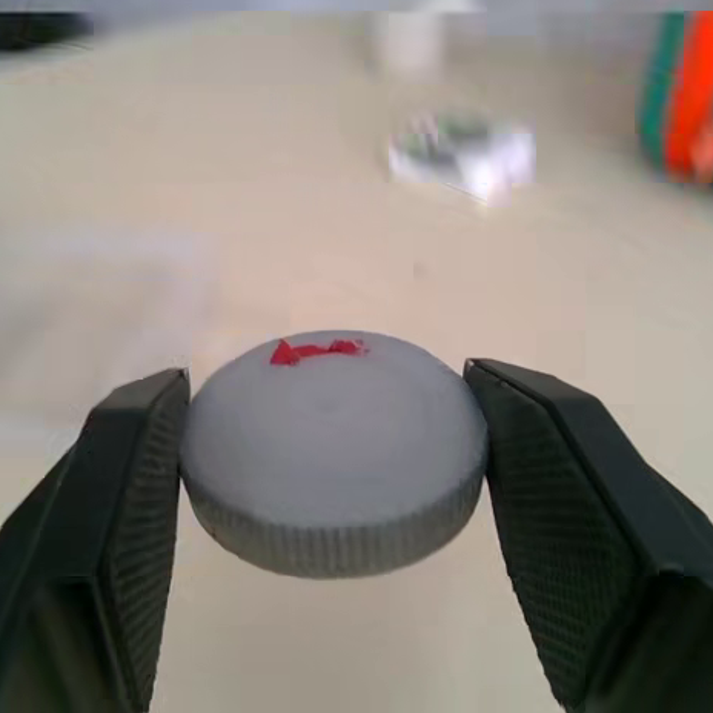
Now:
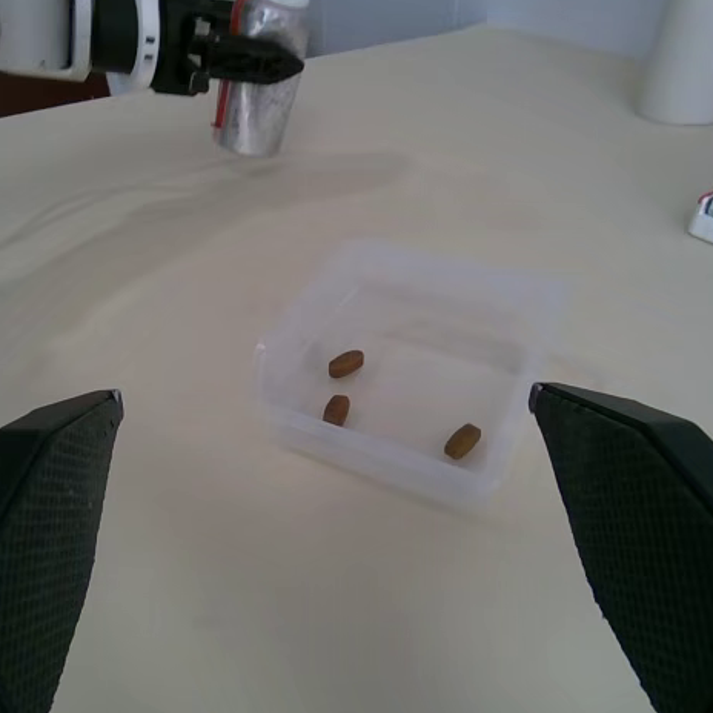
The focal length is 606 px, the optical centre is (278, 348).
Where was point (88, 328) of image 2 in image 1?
out of view
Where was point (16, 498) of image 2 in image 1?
on the gripper
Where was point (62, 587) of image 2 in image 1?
on the gripper
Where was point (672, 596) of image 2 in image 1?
on the gripper
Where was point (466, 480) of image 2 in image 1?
hidden
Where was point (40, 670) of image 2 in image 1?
on the gripper
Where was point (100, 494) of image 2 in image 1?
on the gripper
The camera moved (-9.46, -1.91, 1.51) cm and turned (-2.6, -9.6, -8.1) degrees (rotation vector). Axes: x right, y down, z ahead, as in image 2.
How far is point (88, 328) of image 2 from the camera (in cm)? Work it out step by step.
In image 1: out of view, so can't triangulate
Estimated depth ~ 33.2 cm
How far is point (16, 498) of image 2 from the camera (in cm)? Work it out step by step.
In image 1: it moves with the camera, so can't triangulate
Estimated depth ~ 6.4 cm
